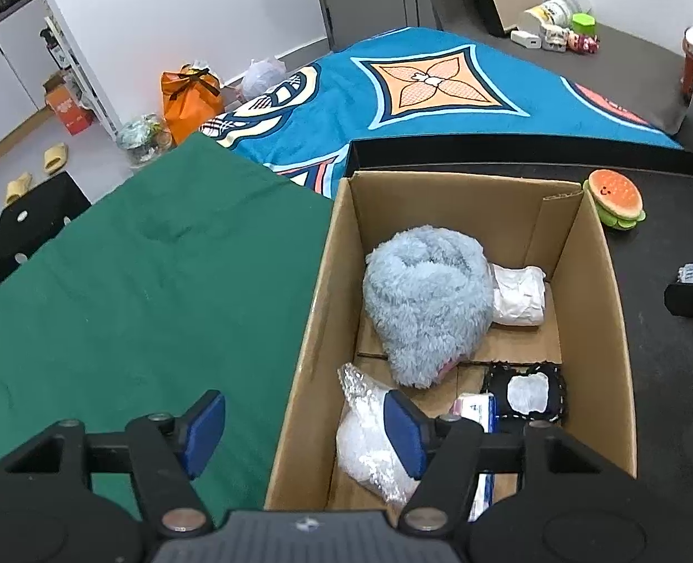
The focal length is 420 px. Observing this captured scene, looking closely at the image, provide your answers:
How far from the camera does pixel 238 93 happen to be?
1.288 metres

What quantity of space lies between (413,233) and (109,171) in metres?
1.444

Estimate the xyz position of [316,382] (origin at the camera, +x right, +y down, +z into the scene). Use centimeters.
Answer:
(-1.4, 4.7, 18.9)

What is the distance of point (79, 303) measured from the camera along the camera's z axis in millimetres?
365

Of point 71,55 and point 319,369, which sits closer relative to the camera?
point 319,369

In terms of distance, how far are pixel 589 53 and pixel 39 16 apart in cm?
246.6

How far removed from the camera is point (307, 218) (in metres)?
0.382

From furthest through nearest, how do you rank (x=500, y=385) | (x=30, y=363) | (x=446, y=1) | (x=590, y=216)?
1. (x=446, y=1)
2. (x=30, y=363)
3. (x=500, y=385)
4. (x=590, y=216)

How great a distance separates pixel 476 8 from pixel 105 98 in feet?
3.824

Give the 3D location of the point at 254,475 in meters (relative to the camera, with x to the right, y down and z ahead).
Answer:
(-0.059, 0.129, 0.250)

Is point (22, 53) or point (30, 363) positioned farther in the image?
point (22, 53)

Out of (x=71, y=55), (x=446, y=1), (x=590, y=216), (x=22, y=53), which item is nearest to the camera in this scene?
(x=590, y=216)

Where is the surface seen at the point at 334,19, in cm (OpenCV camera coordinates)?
(-2.3, -107.5, 145.2)

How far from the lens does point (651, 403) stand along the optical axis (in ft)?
0.753

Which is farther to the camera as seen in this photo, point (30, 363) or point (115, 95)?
point (115, 95)

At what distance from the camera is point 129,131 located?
45.01 inches

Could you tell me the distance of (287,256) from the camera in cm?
35.9

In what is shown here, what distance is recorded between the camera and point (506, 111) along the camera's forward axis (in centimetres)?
43.3

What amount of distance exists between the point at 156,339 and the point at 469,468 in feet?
1.036

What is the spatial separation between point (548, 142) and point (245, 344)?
0.333 meters

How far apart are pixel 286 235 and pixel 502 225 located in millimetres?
196

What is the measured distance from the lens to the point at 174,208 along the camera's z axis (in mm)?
425

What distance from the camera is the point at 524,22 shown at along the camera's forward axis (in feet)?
1.979
